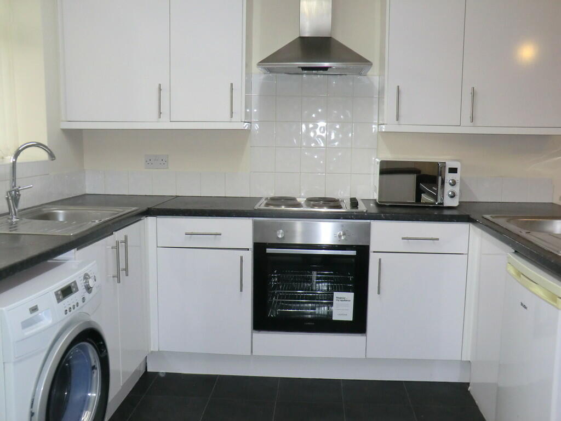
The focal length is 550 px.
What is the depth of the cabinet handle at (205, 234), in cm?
281.4
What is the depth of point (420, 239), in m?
2.743
